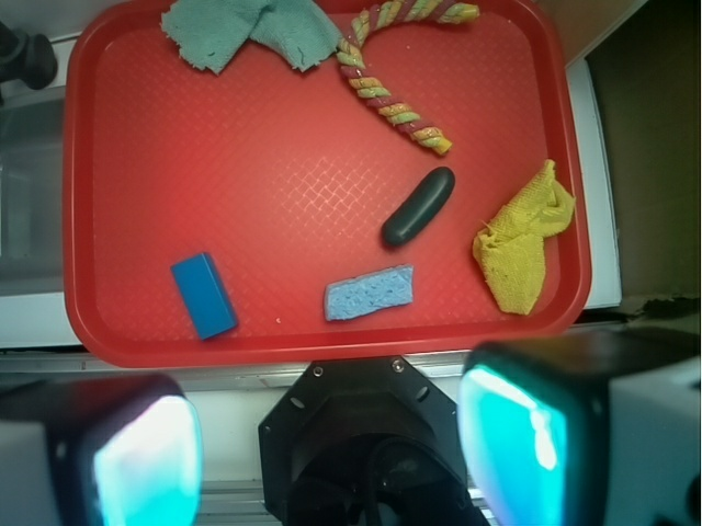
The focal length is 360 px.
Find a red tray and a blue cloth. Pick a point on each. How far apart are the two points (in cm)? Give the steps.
Red tray: pixel (273, 219), depth: about 27.3 cm
Blue cloth: pixel (247, 27), depth: about 27.3 cm
Offset in the image plane: about 15.4 cm
Depth offset = 27.3 - 27.3 = 0.0 cm
Distance = sqrt(offset in the image plane^2 + depth offset^2) = sqrt(15.4^2 + 0.0^2) = 15.4 cm
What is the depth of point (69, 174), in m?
0.260
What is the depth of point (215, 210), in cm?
27.2
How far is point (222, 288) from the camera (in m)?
0.263
